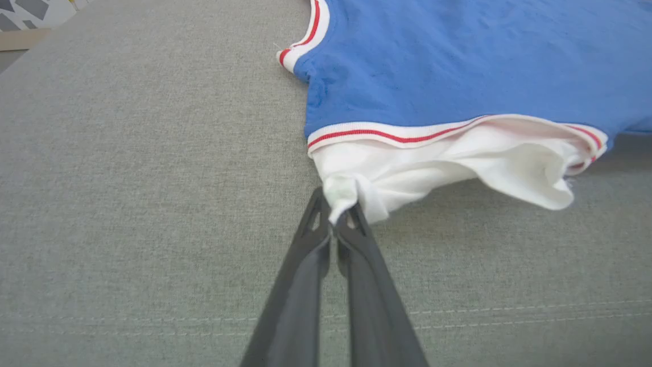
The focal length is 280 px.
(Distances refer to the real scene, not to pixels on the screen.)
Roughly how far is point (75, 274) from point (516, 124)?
266mm

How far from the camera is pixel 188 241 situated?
156 millimetres

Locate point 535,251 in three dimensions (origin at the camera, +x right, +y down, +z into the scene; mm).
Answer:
(122, 40, 163)

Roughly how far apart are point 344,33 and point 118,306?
269mm

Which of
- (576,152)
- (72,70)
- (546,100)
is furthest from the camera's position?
(72,70)

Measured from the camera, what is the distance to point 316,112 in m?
0.20

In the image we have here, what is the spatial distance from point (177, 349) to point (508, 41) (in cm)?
34.2

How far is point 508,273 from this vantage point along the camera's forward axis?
157 mm

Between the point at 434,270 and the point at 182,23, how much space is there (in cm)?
33.8

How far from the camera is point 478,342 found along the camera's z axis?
0.477 feet

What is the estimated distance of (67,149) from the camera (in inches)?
7.36

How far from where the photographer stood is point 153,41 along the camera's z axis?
0.875 ft

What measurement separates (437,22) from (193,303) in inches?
12.28

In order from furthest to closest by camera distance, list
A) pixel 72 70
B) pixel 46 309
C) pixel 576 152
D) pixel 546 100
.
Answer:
pixel 72 70 > pixel 546 100 > pixel 576 152 > pixel 46 309

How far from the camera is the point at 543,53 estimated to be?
0.788 ft

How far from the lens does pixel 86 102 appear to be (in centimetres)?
21.4

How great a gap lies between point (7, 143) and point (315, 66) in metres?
0.24

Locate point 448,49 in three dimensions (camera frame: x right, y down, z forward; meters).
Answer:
(0.106, -0.117, 0.239)

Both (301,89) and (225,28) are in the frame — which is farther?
(225,28)

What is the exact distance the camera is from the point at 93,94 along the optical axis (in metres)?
0.22

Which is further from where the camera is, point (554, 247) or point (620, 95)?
point (620, 95)

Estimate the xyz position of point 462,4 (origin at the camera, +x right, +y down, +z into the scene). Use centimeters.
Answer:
(14.2, -18.8, 28.4)

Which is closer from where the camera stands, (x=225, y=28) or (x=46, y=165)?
(x=46, y=165)
